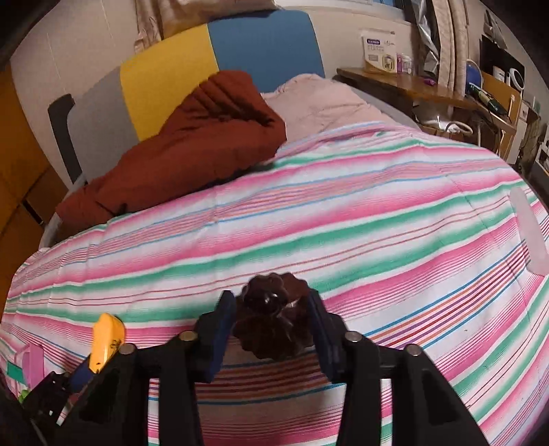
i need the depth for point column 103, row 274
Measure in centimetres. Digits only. 22
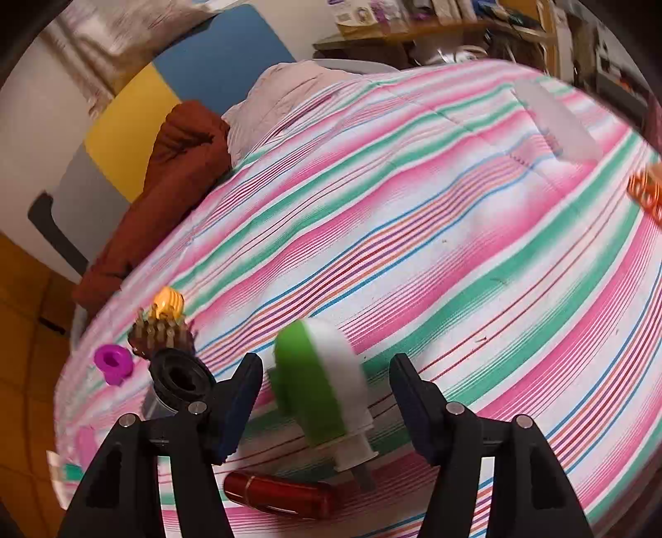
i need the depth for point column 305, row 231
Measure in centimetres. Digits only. 21
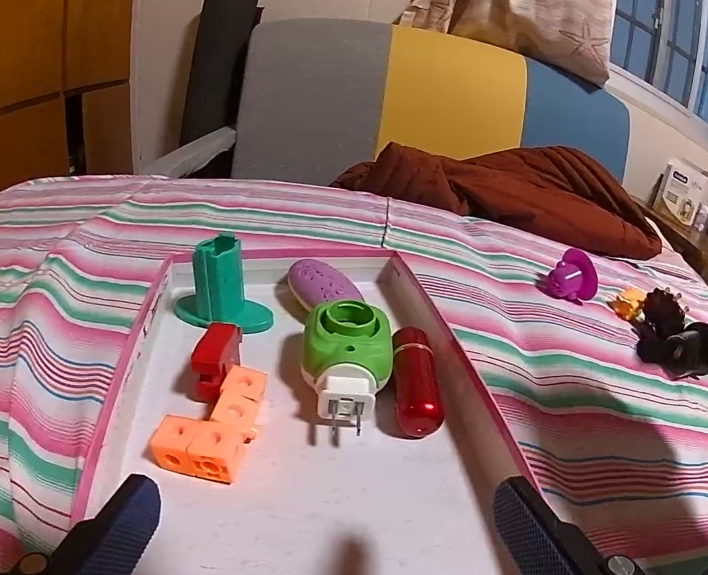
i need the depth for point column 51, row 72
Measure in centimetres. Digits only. 75
